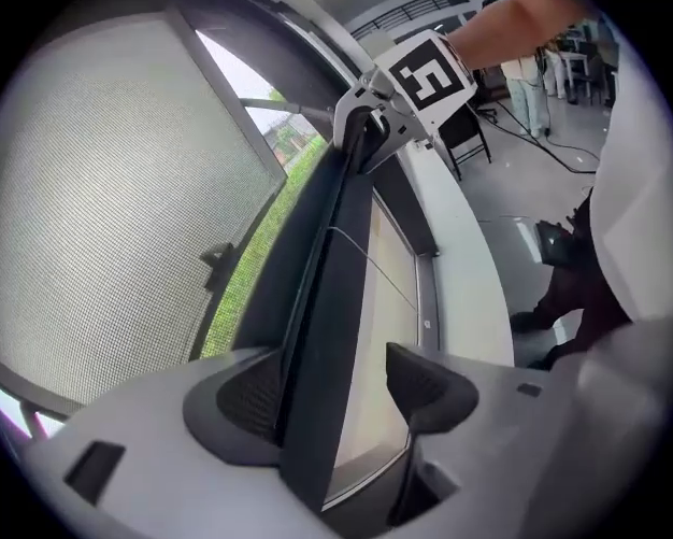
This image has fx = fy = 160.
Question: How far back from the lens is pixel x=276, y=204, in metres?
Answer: 0.468

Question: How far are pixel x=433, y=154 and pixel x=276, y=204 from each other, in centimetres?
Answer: 156.6

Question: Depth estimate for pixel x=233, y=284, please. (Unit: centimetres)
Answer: 35.5

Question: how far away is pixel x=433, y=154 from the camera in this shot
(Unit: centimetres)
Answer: 118.4

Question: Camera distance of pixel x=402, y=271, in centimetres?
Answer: 72.7

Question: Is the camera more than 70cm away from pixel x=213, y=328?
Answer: no

